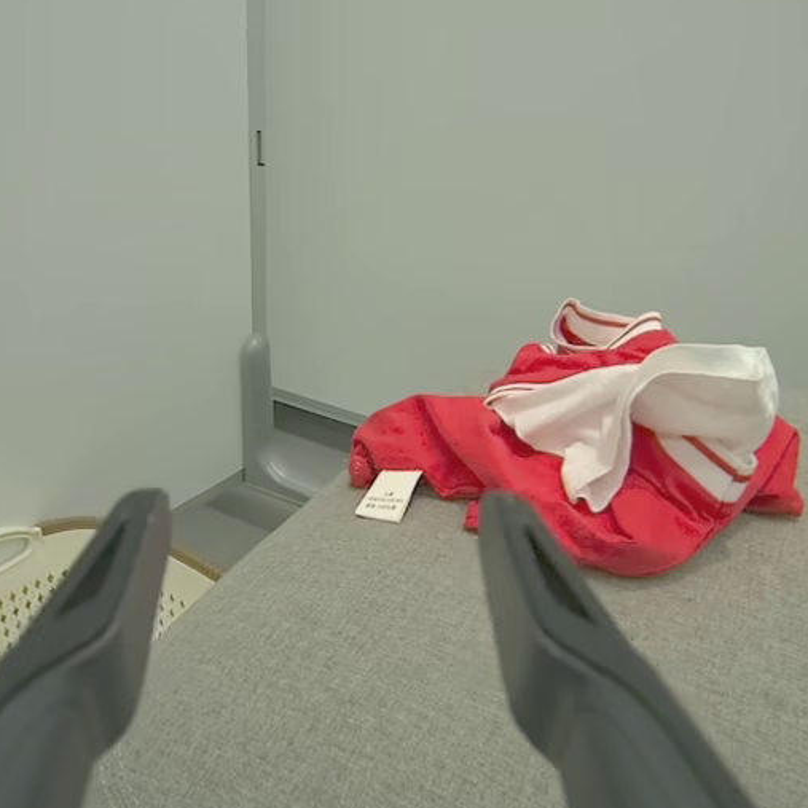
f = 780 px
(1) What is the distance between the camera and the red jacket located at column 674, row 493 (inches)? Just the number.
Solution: 13.1
